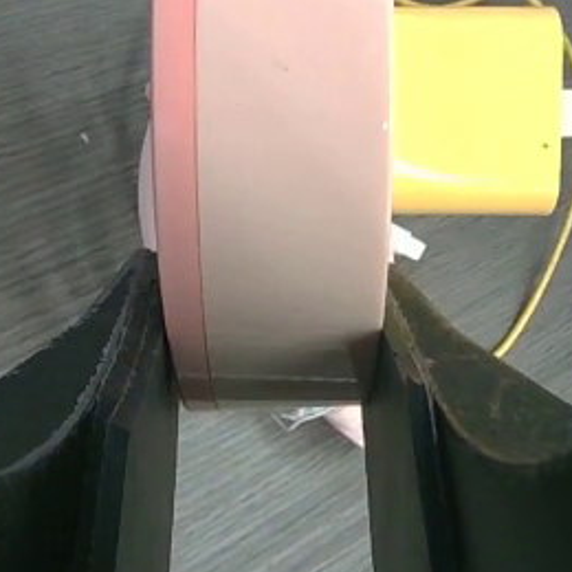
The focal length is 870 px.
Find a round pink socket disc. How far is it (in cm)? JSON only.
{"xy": [271, 3], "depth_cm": 9.7}
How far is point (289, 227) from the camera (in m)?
0.102
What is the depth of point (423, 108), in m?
0.162
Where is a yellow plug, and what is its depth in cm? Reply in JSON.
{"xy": [476, 95], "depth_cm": 16.4}
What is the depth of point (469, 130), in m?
0.164
